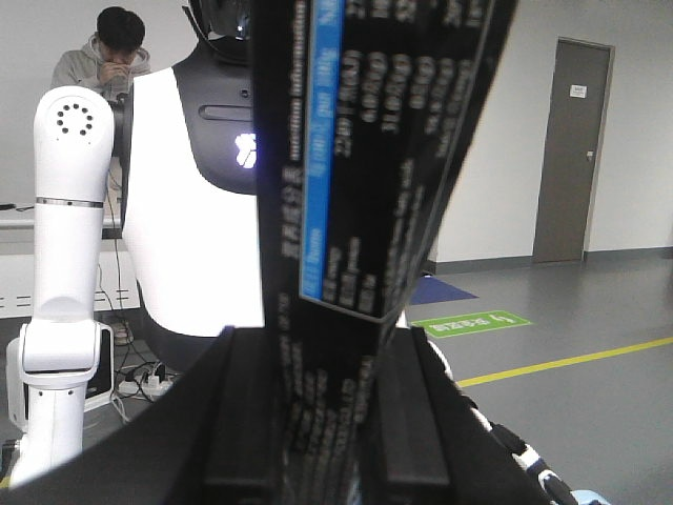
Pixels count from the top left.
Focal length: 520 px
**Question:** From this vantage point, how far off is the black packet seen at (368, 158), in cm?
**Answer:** approx. 6.5 centimeters

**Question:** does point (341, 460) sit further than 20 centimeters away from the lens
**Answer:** no

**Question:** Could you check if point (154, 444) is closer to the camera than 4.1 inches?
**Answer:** yes

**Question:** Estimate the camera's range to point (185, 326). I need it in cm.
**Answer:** approx. 66.3 centimeters

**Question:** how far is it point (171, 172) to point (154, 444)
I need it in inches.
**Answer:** approx. 23.8 inches

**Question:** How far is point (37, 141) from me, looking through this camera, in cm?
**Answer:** approx. 63.6 centimeters

